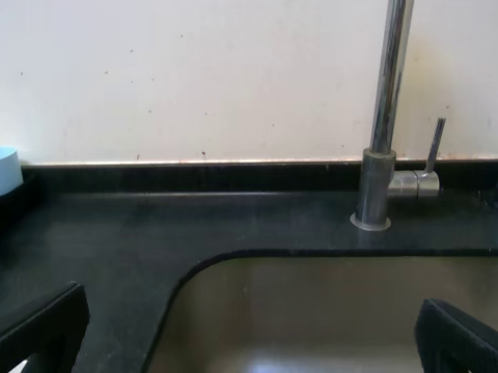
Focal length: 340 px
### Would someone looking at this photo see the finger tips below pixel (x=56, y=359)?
no

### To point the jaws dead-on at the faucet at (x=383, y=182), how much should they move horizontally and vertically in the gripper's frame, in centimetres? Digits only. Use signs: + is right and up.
(14.7, -10.3)

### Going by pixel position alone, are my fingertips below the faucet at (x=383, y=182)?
yes

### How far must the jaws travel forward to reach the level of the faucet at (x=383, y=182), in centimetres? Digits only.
28.3

